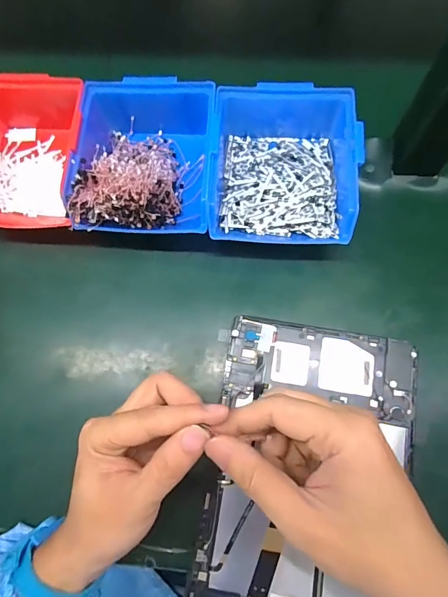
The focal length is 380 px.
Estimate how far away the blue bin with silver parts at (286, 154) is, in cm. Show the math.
Endpoints: (286, 83), (286, 244)
Actual span ≈ 14.7 cm
Span in pixels = 244 − 83 = 161 px
Depth = focal length × actual span / span in pixels = 380 × 14.7 / 161 = 34.7 cm
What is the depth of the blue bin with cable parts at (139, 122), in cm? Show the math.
Endpoints: (138, 77), (138, 233)
Actual span ≈ 14.5 cm
Span in pixels = 233 − 77 = 156 px
Depth = focal length × actual span / span in pixels = 380 × 14.5 / 156 = 35.3 cm
